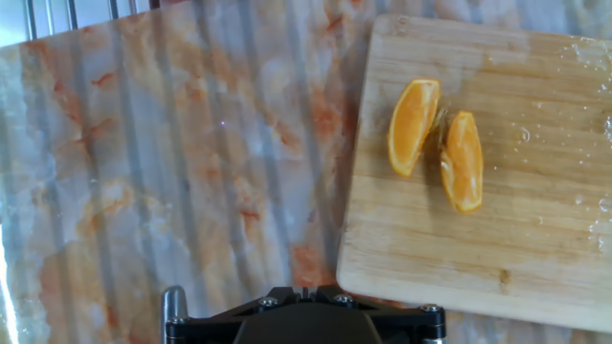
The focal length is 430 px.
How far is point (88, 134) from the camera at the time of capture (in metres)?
0.396

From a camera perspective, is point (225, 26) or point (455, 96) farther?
point (225, 26)

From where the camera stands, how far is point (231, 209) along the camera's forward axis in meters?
0.385

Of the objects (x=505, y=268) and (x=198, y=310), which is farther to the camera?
(x=198, y=310)

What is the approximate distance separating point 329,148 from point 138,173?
17.4 cm

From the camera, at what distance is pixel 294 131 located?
0.385 meters

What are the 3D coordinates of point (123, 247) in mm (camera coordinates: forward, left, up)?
(389, 167, -62)

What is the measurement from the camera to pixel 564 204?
13.85 inches

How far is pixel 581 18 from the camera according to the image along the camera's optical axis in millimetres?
374

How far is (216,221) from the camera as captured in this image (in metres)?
0.385

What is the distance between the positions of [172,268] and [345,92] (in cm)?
22.0

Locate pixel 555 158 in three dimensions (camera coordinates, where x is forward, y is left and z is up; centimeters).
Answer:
(35.5, -20.1, 1.7)

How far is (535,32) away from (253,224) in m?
0.291

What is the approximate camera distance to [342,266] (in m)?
0.360

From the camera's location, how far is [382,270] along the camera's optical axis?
358mm

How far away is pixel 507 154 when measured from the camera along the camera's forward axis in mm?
357

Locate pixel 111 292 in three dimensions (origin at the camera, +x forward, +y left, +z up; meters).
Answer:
(0.387, 0.177, -0.102)

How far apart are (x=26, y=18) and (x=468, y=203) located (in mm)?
430

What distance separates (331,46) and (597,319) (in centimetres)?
31.6

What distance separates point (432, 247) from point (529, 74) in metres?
0.166
